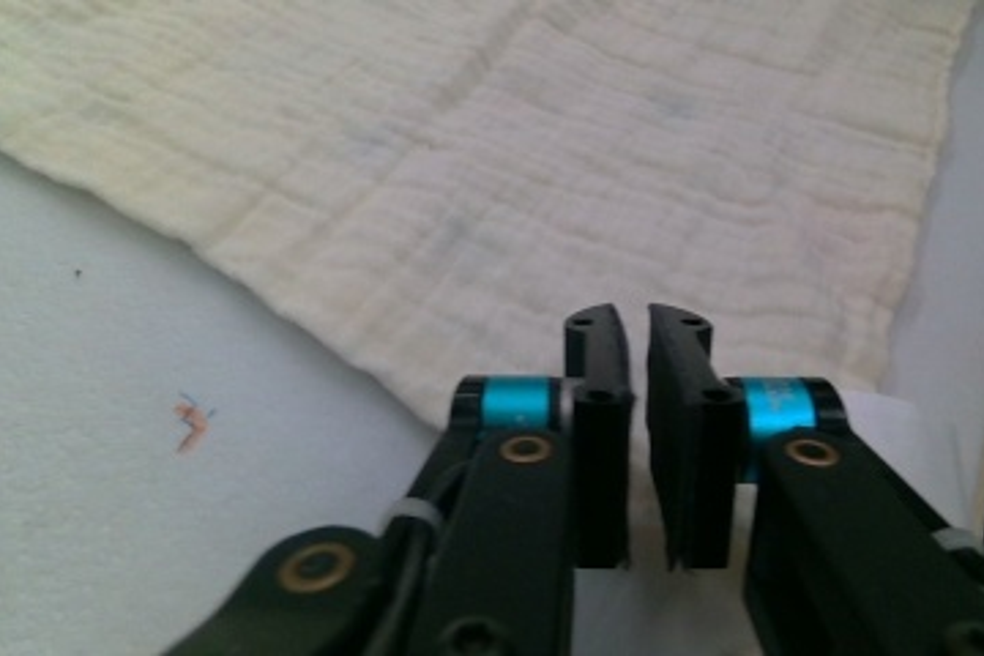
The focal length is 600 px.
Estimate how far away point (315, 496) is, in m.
0.115
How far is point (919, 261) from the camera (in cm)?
16.0
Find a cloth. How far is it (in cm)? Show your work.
Position in the image: (455, 170)
Edge pixels: (124, 211), (922, 211)
Apparent size = 922 - 124 = 798 px
Real size ≈ 21.8 cm
Distance = focal length × real size / apparent size = 600 × 21.8 / 798 = 16.4 cm
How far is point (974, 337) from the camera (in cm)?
14.8
